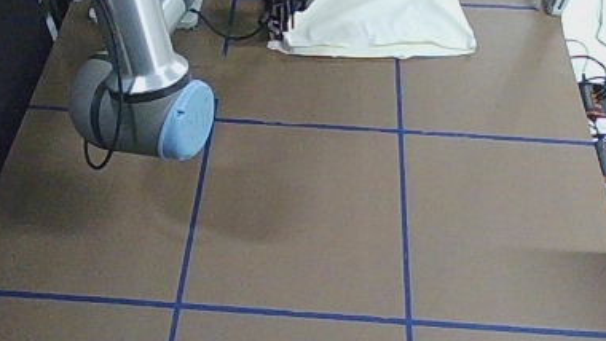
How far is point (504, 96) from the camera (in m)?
1.291
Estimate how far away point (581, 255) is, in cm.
107.7
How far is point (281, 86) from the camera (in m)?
1.304
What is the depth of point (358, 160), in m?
1.195
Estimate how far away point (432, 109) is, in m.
1.273
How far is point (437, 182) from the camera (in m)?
1.164
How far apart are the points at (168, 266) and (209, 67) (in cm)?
48.4
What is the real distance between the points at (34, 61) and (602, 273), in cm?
125.9
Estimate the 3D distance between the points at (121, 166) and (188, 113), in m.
0.440
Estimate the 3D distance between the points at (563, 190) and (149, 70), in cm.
83.4
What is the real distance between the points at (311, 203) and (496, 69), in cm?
55.2
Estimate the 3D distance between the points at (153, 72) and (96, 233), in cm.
44.7
